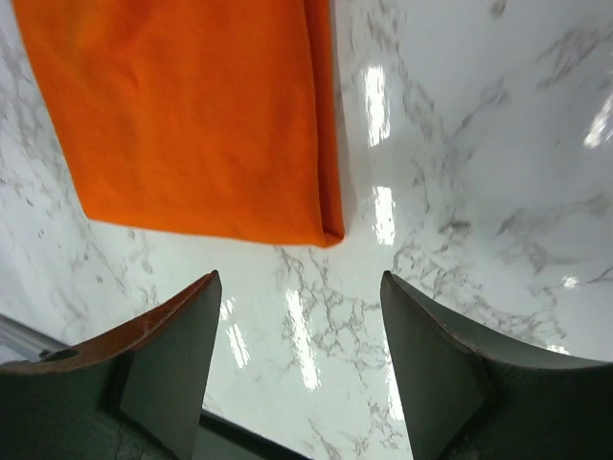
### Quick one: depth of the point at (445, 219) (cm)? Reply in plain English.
The estimated depth of the point at (445, 219) from the camera is 16.2 cm.

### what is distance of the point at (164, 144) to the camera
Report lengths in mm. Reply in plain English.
The z-distance from the camera to the point at (164, 144) is 206 mm.

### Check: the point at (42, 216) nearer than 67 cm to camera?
Yes.

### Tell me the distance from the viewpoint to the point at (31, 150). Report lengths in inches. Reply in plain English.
The distance from the camera to the point at (31, 150) is 12.6 in.

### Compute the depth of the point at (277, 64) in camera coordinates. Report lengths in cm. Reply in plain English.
Measured from the camera, the point at (277, 64) is 15.8 cm away.

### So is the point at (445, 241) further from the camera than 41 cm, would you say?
No.

